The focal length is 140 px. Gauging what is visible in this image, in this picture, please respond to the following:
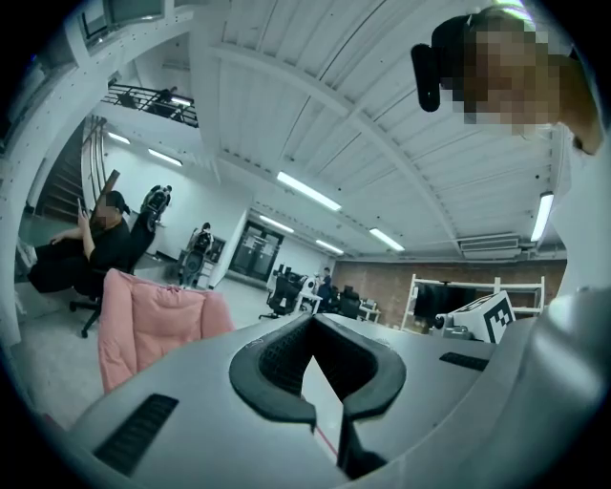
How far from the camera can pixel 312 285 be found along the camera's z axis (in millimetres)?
3664

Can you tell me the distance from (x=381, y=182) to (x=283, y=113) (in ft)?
5.860

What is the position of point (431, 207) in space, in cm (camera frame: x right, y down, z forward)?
(193.0, -55.8, 185.6)

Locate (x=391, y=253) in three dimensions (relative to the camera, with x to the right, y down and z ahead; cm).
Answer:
(263.8, 34.3, 423.2)

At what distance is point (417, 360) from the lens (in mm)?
45

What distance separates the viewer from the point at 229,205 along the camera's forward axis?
3.500 m

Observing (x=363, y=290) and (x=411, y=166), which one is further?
(x=363, y=290)

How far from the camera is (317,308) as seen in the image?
3410 millimetres

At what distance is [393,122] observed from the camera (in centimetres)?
116.8

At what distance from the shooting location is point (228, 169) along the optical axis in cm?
302.3

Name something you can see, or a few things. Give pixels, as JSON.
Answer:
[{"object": "seated person", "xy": [96, 253]}, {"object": "chair", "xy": [154, 329]}]

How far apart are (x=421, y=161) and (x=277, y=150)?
7.121 ft

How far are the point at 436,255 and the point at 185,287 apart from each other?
6.260m

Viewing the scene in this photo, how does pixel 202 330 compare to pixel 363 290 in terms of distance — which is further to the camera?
pixel 363 290

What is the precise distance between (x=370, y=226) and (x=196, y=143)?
4634mm

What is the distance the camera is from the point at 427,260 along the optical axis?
138.00 inches

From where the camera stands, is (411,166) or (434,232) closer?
(411,166)

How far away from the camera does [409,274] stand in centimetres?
393.8
